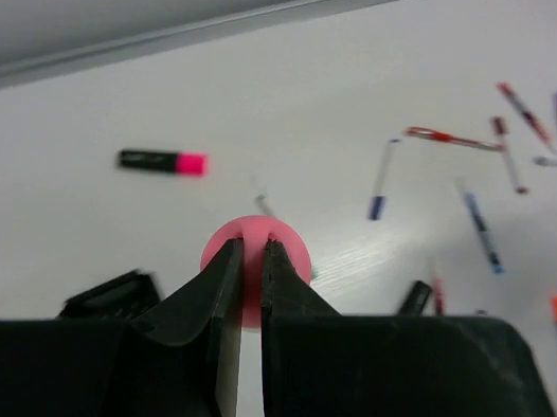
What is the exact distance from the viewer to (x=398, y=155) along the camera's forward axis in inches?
23.02

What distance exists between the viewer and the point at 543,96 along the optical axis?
669 millimetres

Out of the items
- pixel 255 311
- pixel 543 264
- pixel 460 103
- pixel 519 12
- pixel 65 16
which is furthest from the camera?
pixel 519 12

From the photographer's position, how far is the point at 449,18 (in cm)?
68.2

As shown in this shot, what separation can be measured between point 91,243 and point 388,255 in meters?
0.362

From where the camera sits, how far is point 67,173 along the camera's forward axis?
1.610 feet

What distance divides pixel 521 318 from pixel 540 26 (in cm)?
51.0

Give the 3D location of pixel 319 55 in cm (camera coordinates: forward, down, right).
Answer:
(61.0, -22.7, 6.0)

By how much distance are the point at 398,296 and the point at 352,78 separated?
1.038 feet

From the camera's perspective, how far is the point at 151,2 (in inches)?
22.16

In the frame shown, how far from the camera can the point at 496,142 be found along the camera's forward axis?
0.623m

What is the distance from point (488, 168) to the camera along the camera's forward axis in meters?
0.608

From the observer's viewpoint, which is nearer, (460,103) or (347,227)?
(347,227)

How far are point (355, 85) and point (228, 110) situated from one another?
194 millimetres

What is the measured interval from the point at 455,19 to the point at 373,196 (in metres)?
0.366

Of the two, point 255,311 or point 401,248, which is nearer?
point 255,311

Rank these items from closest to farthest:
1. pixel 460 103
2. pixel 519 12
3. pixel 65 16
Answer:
pixel 65 16 < pixel 460 103 < pixel 519 12

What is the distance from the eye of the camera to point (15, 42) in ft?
1.732

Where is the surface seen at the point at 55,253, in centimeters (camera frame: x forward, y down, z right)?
(46.2, 5.1, -25.2)

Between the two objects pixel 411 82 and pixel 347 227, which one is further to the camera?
pixel 411 82

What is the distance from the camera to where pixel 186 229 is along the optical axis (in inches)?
19.66

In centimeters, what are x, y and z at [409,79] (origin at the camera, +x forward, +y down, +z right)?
(62.8, -19.6, 19.9)

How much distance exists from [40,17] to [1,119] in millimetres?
140
